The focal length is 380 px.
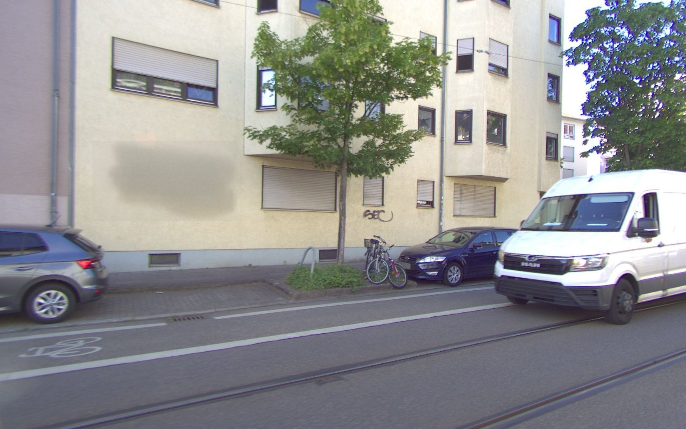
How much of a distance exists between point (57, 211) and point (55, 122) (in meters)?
1.98

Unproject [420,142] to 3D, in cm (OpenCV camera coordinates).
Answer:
(297, -263, 1453)

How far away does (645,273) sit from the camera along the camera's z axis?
6292 millimetres

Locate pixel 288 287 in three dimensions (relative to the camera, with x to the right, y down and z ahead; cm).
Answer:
(-123, 157, 853)

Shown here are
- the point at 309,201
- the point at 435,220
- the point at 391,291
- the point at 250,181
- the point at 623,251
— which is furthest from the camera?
the point at 435,220

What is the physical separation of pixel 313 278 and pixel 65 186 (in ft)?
20.6

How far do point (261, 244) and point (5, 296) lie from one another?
6.31m

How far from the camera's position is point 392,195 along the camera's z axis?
45.5 ft

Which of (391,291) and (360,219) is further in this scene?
(360,219)

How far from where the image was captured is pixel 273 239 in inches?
458

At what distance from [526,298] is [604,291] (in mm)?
1829

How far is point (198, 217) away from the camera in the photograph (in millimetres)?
10565

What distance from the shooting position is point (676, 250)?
686 cm

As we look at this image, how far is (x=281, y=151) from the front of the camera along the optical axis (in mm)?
10705

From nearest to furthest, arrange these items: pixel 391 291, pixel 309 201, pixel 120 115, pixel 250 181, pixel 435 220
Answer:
1. pixel 391 291
2. pixel 120 115
3. pixel 250 181
4. pixel 309 201
5. pixel 435 220

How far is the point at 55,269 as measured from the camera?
236 inches

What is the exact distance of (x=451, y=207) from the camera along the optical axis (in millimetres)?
15421

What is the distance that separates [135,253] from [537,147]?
1720cm

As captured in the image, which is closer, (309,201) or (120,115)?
(120,115)

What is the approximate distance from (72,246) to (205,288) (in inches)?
120

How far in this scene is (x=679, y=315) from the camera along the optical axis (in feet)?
20.7

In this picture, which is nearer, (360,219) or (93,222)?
(93,222)

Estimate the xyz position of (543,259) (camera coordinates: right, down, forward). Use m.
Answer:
(3.44, 0.74, 6.45)
